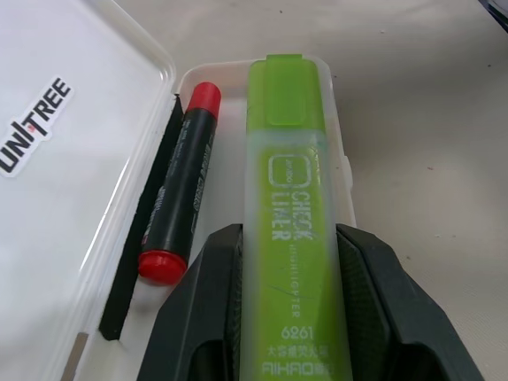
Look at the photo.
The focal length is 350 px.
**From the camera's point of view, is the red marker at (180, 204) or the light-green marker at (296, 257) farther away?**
That would be the red marker.

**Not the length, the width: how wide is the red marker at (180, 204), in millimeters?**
The red marker at (180, 204): about 16 millimeters.

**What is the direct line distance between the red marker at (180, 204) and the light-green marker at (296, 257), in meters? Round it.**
Somewhere around 0.07 meters.

